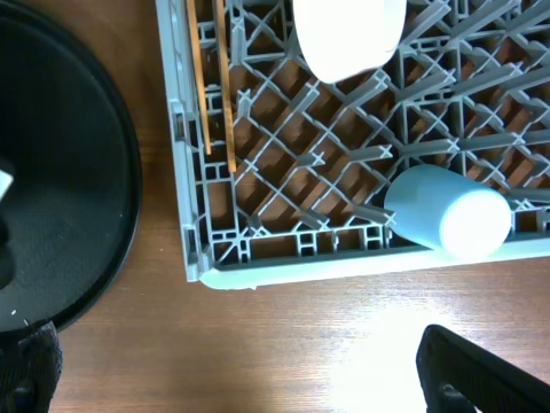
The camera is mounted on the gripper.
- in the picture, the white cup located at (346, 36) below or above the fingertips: Above
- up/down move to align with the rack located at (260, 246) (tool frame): Down by 13 cm
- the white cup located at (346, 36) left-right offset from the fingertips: Right by 8 cm
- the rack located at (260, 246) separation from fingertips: 29 cm
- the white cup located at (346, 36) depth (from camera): 28 cm
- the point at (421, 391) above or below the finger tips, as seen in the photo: Below
